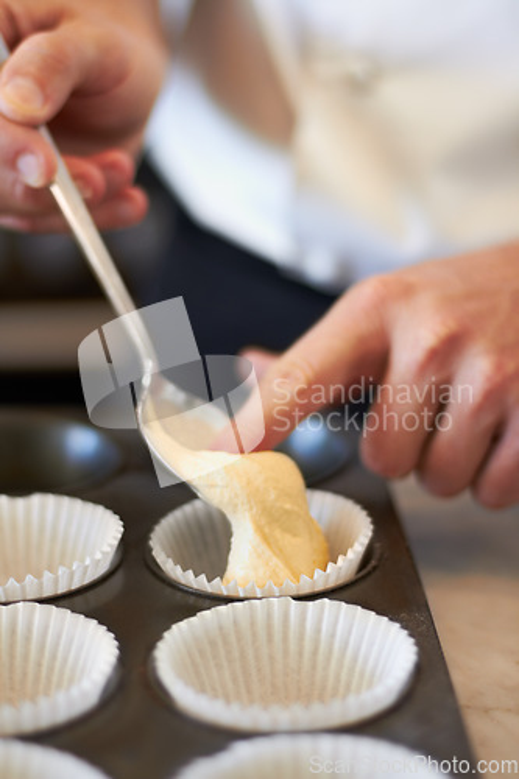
Input: Which of the paper cupcake liner at (284, 664) and the surface at (28, 0) is the camera farther from?
Output: The surface at (28, 0).
Input: Say the depth of the surface at (466, 374). I need it in cm.
Output: Approximately 47.2 cm.
Input: how far away is the surface at (198, 475) from the camera in this shot
I need it in cm.
Output: Approximately 44.2 cm.
Input: Any idea how far the paper cupcake liner at (284, 664) is from the surface at (106, 212)? I need it in cm.
Output: Approximately 21.3 cm.
Input: How far from the camera would you say the surface at (106, 212) is? I need it in cm.
Output: Approximately 55.8 cm.
